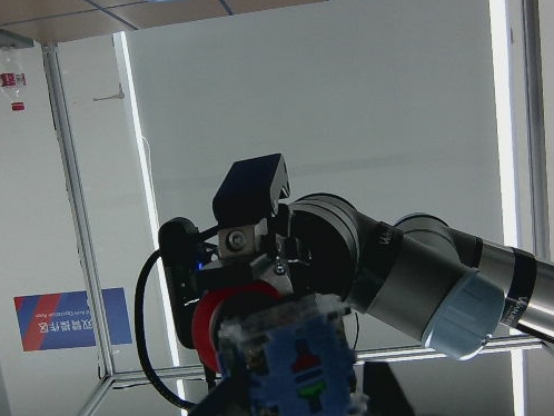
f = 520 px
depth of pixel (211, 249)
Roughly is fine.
About 35 centimeters.
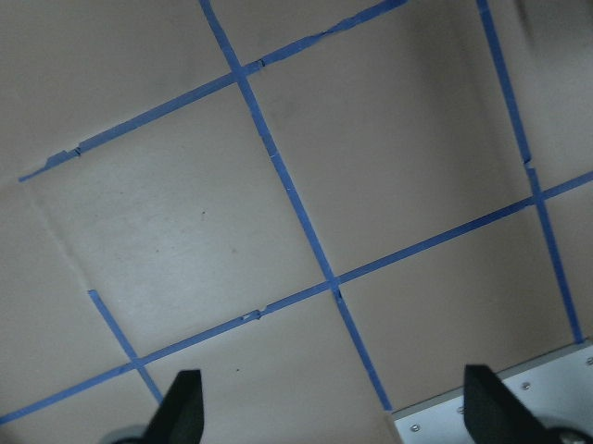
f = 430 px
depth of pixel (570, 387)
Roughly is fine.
About 52 centimeters.
